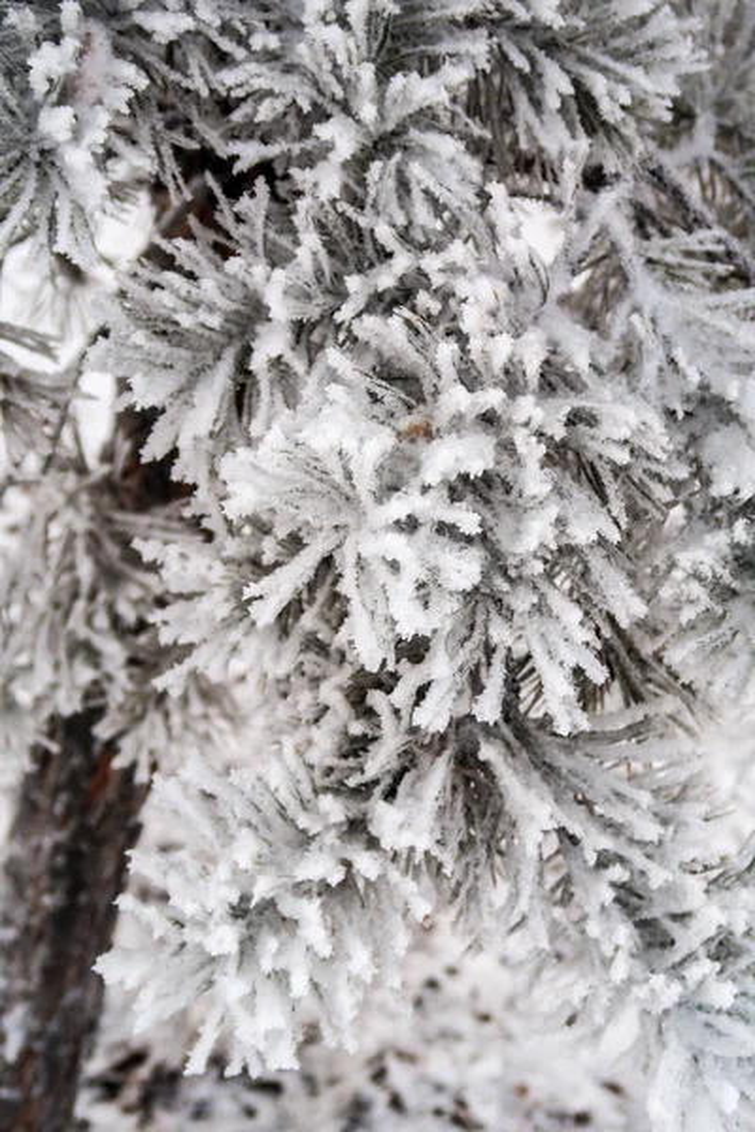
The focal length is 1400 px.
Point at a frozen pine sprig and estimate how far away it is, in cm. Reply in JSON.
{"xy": [265, 914], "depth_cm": 47.1}
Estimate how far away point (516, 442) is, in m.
0.438
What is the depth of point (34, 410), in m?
0.595
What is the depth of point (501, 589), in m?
0.451
